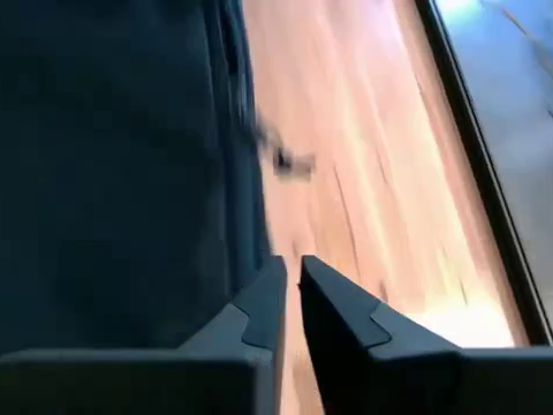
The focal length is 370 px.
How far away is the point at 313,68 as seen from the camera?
0.426 meters

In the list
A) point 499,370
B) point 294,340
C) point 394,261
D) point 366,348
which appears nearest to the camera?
point 499,370

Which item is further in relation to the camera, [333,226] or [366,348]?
[333,226]

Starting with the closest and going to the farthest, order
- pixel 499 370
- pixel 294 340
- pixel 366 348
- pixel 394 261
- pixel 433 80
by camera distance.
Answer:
pixel 499 370 → pixel 366 348 → pixel 294 340 → pixel 394 261 → pixel 433 80

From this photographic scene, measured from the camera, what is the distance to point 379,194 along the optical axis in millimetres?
411

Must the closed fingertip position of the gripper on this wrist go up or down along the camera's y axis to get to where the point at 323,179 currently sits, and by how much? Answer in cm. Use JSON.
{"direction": "up", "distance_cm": 4.7}

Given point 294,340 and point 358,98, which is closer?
point 294,340

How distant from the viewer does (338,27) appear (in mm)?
472

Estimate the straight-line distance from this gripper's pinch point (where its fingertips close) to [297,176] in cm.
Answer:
25.9

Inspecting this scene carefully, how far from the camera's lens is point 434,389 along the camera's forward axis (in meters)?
0.041

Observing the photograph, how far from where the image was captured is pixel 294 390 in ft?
0.964

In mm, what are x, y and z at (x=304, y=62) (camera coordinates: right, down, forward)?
(31, -162, 422)

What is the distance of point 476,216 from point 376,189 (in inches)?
6.46

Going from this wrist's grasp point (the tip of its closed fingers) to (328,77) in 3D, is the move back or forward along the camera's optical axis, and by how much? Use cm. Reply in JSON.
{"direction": "forward", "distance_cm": 32.3}

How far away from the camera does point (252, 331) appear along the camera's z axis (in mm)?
63

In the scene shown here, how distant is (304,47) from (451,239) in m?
0.279

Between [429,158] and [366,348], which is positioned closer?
[366,348]

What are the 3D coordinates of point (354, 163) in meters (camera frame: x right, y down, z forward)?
(0.083, -0.048, 0.407)

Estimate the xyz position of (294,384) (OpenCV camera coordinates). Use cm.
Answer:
(1.4, 14.0, 29.5)

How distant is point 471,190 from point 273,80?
0.298 meters

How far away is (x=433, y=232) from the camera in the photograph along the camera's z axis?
43.3 cm

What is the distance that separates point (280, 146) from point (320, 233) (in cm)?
9.2

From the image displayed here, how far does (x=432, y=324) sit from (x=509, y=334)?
0.408ft

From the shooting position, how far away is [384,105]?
46.5cm

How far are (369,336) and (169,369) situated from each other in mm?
38

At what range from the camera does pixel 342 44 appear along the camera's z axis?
0.464 metres

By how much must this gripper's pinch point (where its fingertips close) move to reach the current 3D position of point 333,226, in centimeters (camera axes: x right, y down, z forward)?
(4.9, -0.1, 25.6)
